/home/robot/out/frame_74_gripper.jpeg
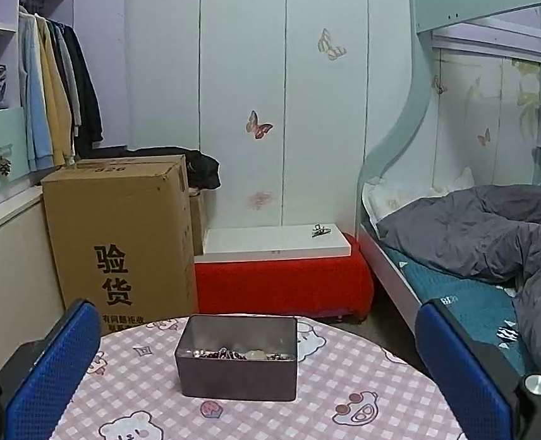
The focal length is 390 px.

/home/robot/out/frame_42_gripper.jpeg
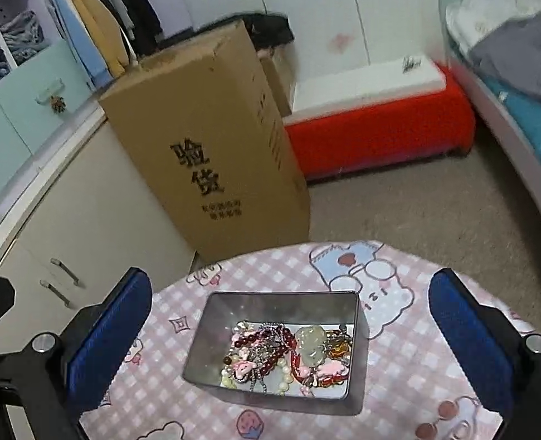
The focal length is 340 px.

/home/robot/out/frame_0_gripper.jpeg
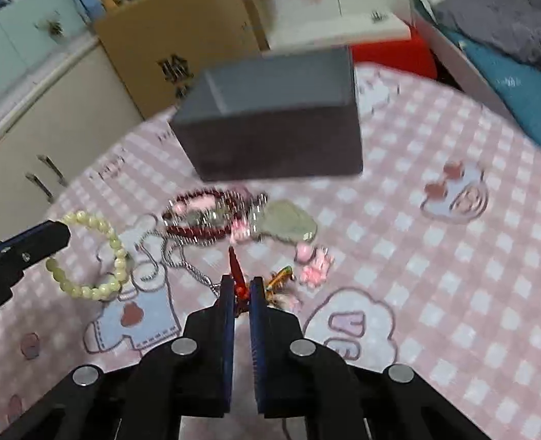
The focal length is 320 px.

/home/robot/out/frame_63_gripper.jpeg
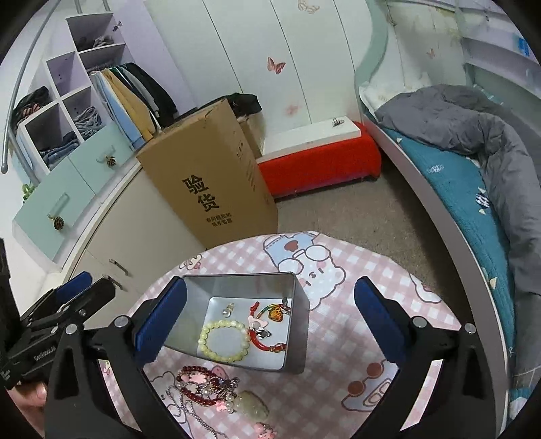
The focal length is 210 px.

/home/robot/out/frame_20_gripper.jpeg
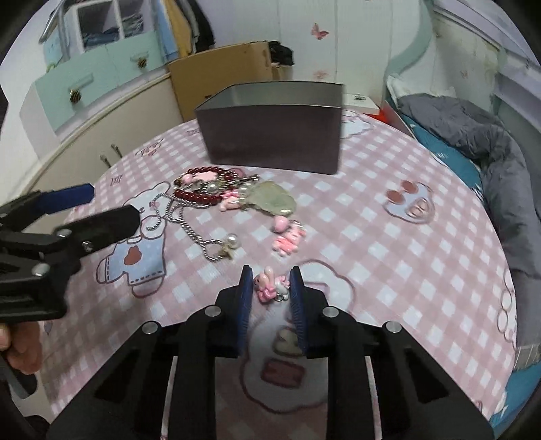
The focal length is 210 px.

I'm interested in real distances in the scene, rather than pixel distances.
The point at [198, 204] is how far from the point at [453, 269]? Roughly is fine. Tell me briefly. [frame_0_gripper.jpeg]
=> Around 0.2 meters.
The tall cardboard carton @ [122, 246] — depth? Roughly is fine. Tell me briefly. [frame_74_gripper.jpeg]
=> Estimated at 1.2 meters.
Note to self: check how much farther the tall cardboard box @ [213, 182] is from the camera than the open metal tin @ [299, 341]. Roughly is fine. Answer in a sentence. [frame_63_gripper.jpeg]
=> The tall cardboard box @ [213, 182] sits 0.8 meters further back.
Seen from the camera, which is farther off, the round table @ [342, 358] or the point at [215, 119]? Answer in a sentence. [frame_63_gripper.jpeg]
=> I think the point at [215, 119].
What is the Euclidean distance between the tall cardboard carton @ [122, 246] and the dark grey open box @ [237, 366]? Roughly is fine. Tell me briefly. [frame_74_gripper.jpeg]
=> ~0.9 meters
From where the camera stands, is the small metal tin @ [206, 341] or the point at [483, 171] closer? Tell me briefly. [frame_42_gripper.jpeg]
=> Looks like the small metal tin @ [206, 341].
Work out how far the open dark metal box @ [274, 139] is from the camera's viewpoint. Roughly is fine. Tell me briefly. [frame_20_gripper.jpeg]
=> About 0.2 meters.
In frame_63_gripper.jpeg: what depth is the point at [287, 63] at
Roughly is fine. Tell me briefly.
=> 1.1 meters from the camera.
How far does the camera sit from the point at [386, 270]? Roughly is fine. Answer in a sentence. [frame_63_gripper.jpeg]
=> The camera is 0.2 meters from the point at [386, 270].
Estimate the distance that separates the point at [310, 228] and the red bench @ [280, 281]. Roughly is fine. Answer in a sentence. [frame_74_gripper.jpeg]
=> The distance is about 0.4 meters.
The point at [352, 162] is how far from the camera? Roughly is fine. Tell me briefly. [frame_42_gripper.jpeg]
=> Roughly 1.4 meters.
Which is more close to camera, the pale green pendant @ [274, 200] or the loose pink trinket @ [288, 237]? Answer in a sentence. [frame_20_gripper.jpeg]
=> The loose pink trinket is nearer.
